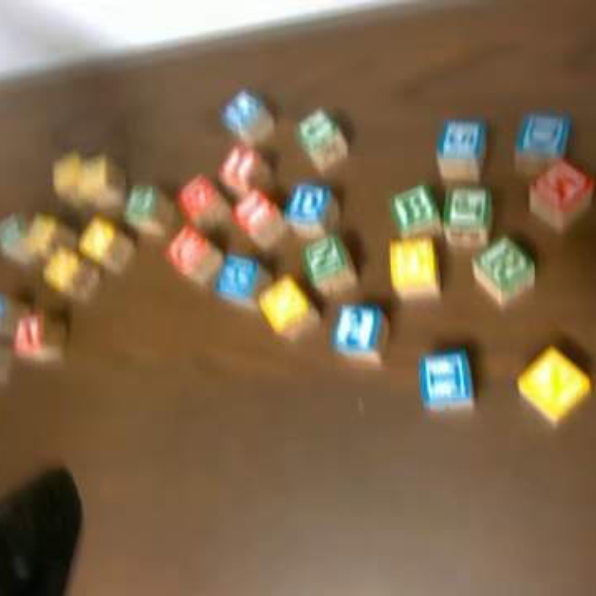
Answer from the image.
Suppose you trimmed away the right half of the picture. Would most of the blue cube at (442,366) remain?
(1) yes (2) no
2

Should someone behind the camera, looking the same way, grab the yellow-faced wooden cube at (413,259) with their right or left hand to avoid reaching across their body?
(1) left (2) right
2

